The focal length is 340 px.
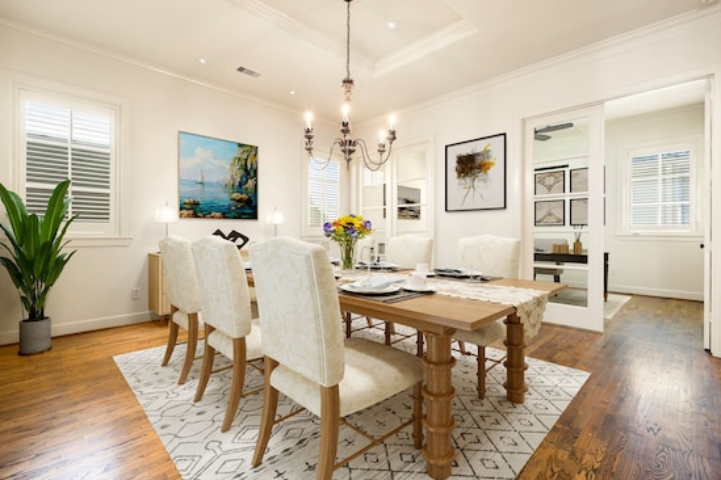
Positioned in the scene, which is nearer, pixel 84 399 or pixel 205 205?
pixel 84 399

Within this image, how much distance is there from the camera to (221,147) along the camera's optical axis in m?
4.16

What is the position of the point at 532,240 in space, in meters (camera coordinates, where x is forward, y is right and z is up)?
(3.96, 1.92, -0.01)

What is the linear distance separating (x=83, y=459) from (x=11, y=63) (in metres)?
3.43

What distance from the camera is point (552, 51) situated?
352 centimetres

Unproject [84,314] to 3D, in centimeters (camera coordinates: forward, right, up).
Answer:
(322, -274, -74)

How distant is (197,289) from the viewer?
2.06 metres

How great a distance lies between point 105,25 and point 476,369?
4.26m

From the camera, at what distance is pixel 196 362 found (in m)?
2.52

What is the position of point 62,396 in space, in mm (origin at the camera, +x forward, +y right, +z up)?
(2005, -1840, -967)

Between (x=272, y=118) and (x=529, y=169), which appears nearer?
(x=529, y=169)

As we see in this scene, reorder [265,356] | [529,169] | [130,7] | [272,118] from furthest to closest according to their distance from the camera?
[272,118] → [529,169] → [130,7] → [265,356]

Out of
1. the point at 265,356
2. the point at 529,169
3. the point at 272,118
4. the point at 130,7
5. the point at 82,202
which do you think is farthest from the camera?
the point at 272,118

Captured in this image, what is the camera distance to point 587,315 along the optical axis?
11.9 feet

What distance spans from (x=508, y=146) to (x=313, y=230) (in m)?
2.90

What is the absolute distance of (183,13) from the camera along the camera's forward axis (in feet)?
8.95

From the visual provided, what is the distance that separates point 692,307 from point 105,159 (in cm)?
734

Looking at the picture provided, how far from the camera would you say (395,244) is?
318cm

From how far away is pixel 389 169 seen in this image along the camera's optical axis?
527 centimetres

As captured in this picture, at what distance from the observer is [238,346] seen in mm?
1725

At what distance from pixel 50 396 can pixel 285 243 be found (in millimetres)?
2061

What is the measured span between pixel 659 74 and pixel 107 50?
17.0 feet

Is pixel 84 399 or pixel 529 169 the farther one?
pixel 529 169
